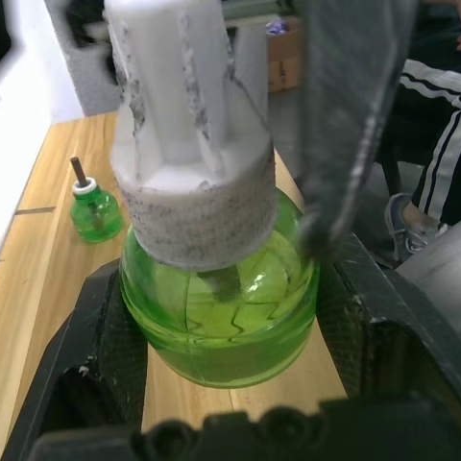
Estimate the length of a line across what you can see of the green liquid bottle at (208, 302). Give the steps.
Physical span: about 3.6 cm
Endpoints: (137, 320), (317, 275)
Apparent span = sqrt((317 - 137)^2 + (320 - 275)^2) = 186 px
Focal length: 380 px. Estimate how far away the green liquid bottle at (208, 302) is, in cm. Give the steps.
Distance from the camera = focal length * physical span / apparent span = 380 * 3.6 / 186 = 7.4 cm
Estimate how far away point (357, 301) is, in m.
0.06
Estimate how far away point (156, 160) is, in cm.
5.8
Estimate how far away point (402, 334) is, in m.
0.06
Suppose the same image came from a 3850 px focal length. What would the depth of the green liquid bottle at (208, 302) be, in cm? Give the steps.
Distance from the camera = focal length * physical span / apparent span = 3850 * 3.6 / 186 = 74.5 cm
